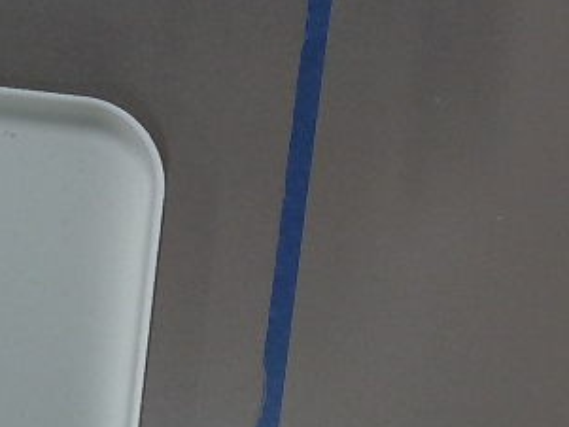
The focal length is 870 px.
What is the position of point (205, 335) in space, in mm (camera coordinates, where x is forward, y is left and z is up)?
(366, 34, -52)

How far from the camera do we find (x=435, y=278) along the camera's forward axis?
0.373m

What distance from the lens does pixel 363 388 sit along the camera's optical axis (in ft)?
1.221

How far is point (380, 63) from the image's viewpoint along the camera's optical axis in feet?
1.212

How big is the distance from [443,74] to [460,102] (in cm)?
1.4

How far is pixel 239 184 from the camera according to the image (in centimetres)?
36.6

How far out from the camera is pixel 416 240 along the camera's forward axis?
372mm

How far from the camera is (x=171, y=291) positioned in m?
0.364

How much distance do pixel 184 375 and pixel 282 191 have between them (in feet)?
0.289

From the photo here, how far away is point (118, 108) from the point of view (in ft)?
1.155

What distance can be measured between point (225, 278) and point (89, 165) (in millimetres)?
74

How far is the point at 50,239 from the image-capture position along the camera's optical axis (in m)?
0.358

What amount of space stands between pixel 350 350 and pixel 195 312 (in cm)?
6.8

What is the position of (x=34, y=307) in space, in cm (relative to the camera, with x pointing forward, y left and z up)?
(35.8, 10.4, -3.9)

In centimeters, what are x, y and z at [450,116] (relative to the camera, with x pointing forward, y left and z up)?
(37.2, -7.0, 4.1)

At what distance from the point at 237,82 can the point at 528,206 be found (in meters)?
0.134

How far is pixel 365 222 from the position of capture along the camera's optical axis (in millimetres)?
370

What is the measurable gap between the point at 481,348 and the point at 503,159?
8.1cm
